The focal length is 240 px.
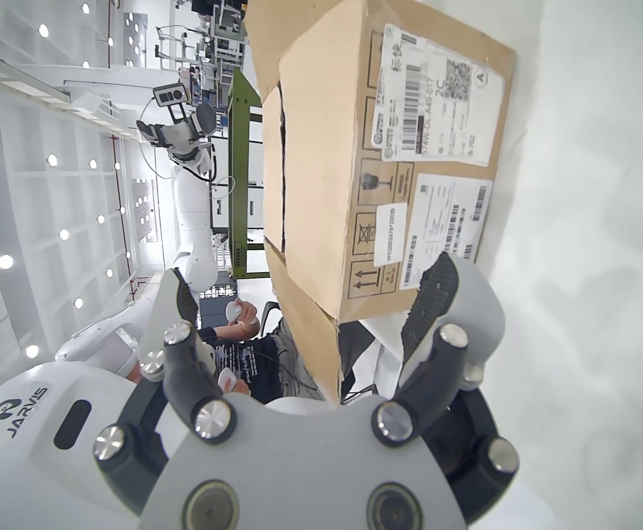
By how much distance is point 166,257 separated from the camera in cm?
637.2

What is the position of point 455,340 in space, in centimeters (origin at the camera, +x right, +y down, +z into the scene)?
(4.5, 2.5, 7.1)

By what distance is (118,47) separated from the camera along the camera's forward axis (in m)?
4.87

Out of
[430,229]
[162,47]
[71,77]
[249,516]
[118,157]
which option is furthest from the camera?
[118,157]

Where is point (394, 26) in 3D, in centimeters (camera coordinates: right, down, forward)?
(5.3, -14.7, 14.0)

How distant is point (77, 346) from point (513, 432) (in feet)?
2.27

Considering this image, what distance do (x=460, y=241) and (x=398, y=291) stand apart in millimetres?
81

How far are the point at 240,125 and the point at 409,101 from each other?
0.74m

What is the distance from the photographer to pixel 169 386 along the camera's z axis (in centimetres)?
6.6

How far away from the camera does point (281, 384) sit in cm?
85.7

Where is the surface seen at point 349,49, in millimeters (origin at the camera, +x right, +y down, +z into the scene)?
(25, -134, 146)

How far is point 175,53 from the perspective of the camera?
186.41 inches

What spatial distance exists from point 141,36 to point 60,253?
5.14 m

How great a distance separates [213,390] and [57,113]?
6.97m

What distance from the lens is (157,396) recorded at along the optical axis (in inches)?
2.94

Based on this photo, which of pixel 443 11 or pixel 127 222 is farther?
pixel 127 222

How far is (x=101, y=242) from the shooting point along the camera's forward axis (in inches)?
227.08

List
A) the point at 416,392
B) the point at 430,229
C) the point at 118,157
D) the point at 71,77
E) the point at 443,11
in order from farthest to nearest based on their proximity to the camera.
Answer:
the point at 118,157 > the point at 71,77 > the point at 443,11 > the point at 430,229 > the point at 416,392

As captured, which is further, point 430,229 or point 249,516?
point 430,229

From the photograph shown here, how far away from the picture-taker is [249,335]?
93.0 centimetres

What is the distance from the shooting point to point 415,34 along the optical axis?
0.476 ft

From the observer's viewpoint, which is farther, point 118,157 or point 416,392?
point 118,157

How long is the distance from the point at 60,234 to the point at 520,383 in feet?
22.30
